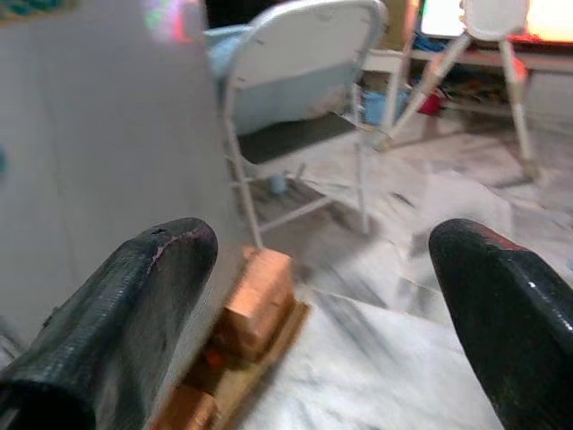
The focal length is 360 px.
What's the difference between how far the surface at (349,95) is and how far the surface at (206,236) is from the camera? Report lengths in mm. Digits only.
924
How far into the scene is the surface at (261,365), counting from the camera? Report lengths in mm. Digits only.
809
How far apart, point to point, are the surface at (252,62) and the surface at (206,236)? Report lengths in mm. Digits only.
724
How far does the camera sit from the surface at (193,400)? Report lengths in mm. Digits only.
746
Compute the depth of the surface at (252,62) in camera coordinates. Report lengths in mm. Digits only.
744
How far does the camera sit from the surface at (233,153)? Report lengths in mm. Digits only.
870
